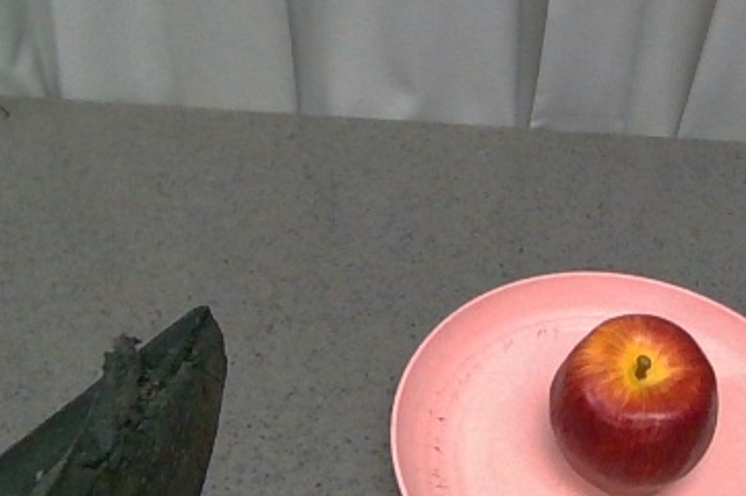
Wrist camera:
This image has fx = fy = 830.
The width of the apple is eight centimetres.
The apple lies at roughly thirty-seven centimetres from the camera.
